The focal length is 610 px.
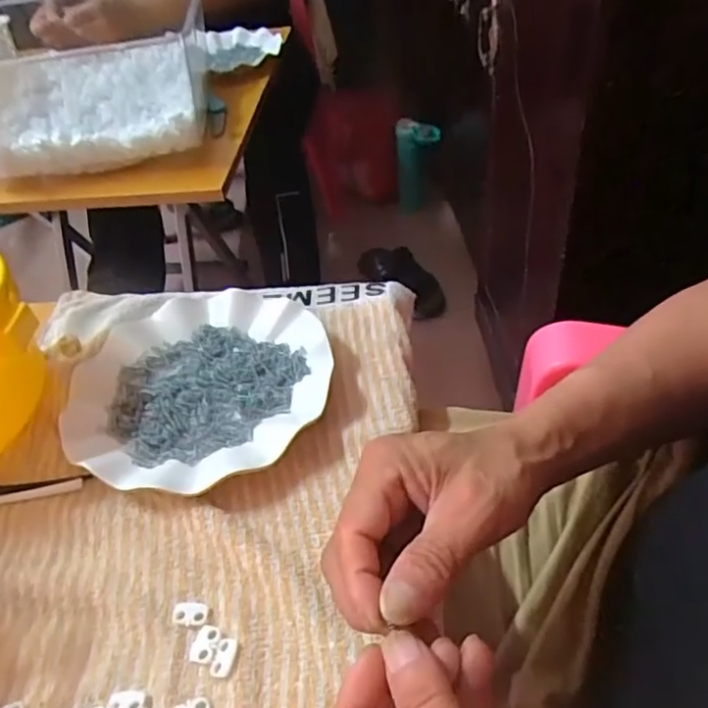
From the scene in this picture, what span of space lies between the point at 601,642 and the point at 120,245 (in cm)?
111.2

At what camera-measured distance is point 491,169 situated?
127.1 centimetres

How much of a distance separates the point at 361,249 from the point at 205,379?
1.022m

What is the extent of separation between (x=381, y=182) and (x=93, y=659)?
116.7cm

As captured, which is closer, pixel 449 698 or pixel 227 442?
pixel 449 698

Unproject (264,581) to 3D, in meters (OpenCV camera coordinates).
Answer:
(-0.049, 0.125, 0.339)

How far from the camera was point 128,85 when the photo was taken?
810 mm

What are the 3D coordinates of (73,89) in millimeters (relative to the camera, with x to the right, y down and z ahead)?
(-379, -356, 828)

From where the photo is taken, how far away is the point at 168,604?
33.3 centimetres

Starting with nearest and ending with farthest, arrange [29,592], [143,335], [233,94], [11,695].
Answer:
[11,695], [29,592], [143,335], [233,94]

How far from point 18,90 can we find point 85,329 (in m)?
0.489

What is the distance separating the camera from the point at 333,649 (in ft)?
1.007

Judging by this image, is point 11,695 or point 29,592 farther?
point 29,592

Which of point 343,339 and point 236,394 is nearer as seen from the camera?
point 236,394

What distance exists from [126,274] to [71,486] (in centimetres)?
91.8

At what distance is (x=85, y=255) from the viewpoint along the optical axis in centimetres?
117.9

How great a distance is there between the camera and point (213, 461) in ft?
1.282

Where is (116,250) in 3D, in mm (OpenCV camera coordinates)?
(-465, -202, 1202)

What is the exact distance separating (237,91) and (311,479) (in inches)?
27.21

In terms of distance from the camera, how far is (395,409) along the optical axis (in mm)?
418

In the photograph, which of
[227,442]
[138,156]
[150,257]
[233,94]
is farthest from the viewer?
[150,257]

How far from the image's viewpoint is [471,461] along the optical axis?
0.283 m

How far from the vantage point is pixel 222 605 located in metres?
0.333
